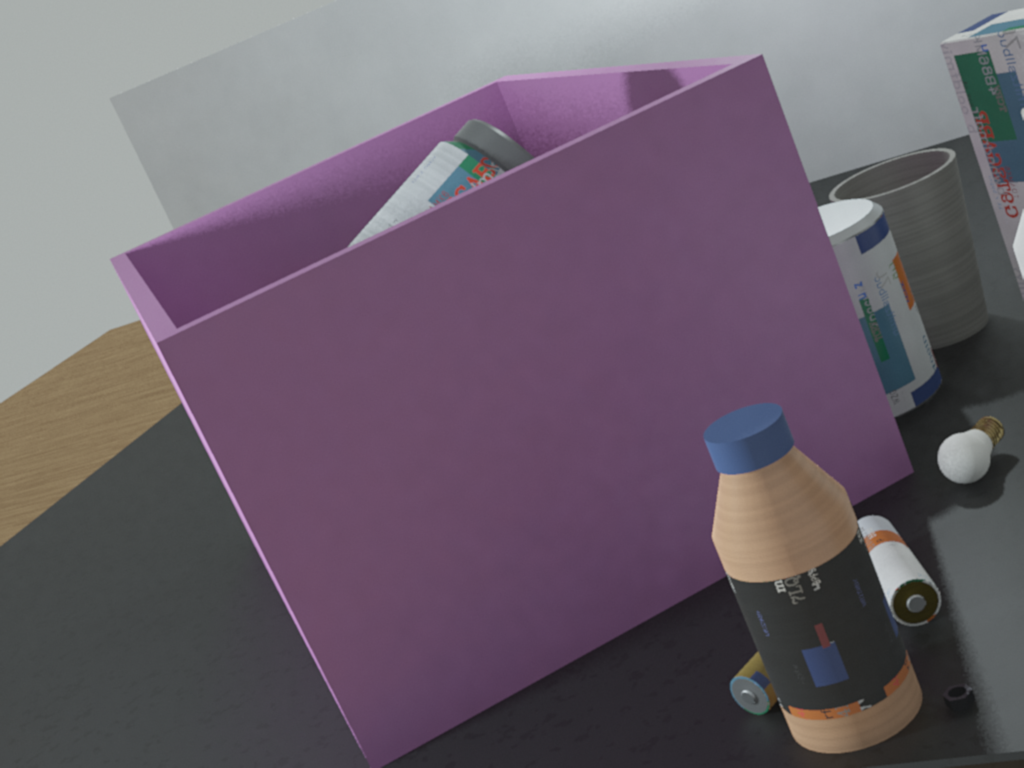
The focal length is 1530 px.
The battery seen at x=900, y=573 vs the cup seen at x=928, y=238, which is nearer the lens?
A: the battery
B: the cup
A

how far is the bottle seen at x=807, y=587 from the battery seen at x=900, y=573 in real life
A: 9.9 cm
B: 20.5 cm
A

For the bulb seen at x=970, y=451 and the bottle seen at x=807, y=587, which is farther from the camera?
A: the bottle
B: the bulb
B

Measure the straight-line distance from the cup seen at x=928, y=238 to the bulb seen at x=970, y=451.
A: 11.6 cm
B: 19.2 cm
B

How far off is the spot at pixel x=175, y=288 from whoever took this picture?
A: 488.4 cm
B: 222.9 cm
C: 1070.0 cm
D: 101.8 cm
D

How far is the spot at pixel x=419, y=459 from the spot at pixel x=175, y=288?
A: 70.2 cm
B: 124.0 cm
C: 22.5 cm
D: 39.8 cm
D

Kindly provide the distance between the spot at pixel x=431, y=419 and the spot at pixel x=762, y=681.
A: 18.4 cm
B: 9.0 cm
C: 4.4 cm
A

From the spot at pixel x=182, y=113, how far is the spot at pixel x=949, y=465?
A: 200.1 cm
B: 108.6 cm
B

